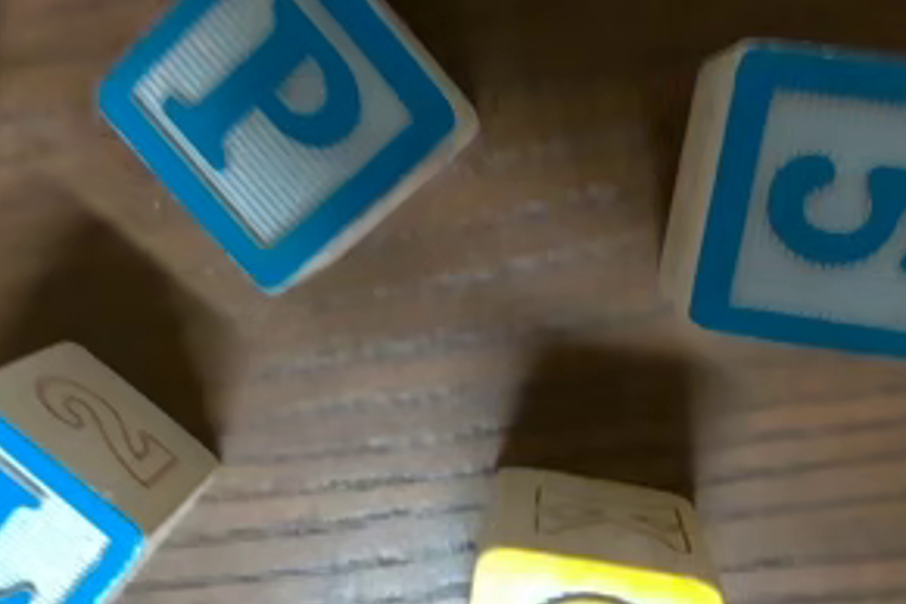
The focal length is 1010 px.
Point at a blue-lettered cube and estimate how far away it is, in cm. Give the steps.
Location: (284, 107)
Endpoints: (179, 201), (384, 10)
Span in the image = √((384 - 179)² + (201 - 10)²) = 280 px
Actual span ≈ 3.0 cm
Depth = focal length · actual span / span in the image = 1010 · 3.0 / 280 = 10.8 cm
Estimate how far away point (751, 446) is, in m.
0.144
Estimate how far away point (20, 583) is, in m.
0.128
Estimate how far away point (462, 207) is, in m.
0.139
